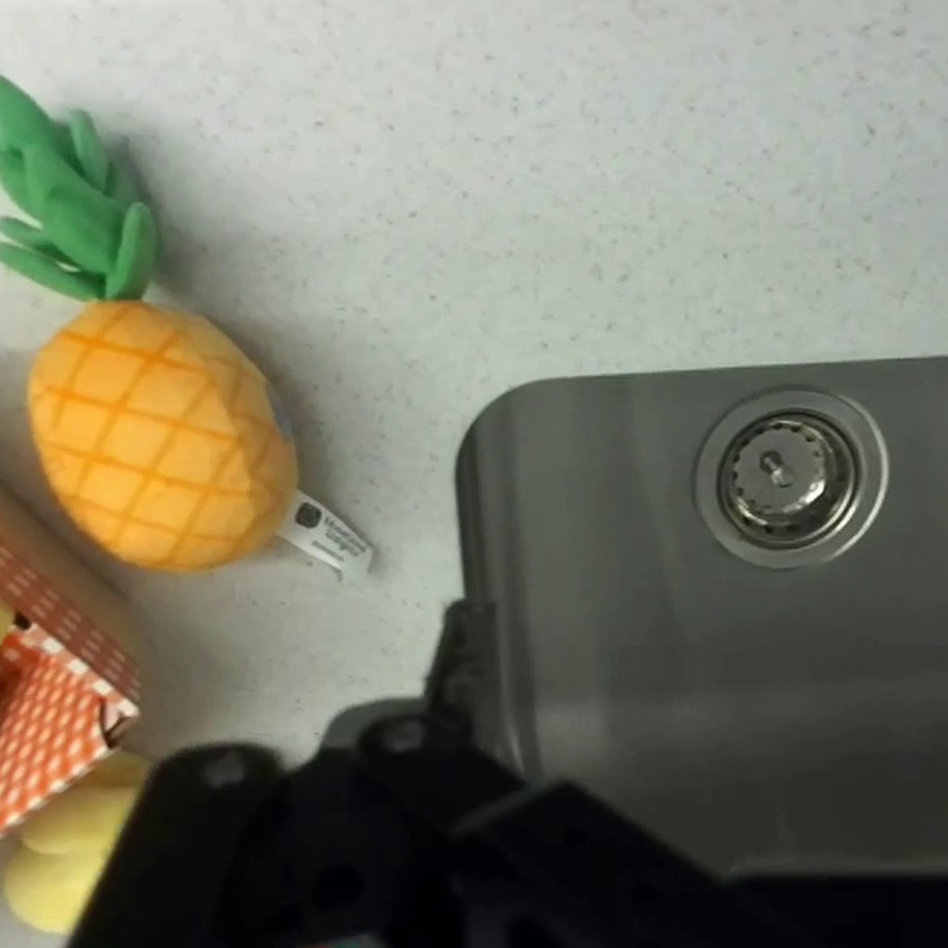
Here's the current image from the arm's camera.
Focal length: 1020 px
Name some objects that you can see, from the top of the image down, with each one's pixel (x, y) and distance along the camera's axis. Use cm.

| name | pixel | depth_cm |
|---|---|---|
| metal sink drain | [756, 479] | 48.2 |
| yellow plush toy | [64, 849] | 40.9 |

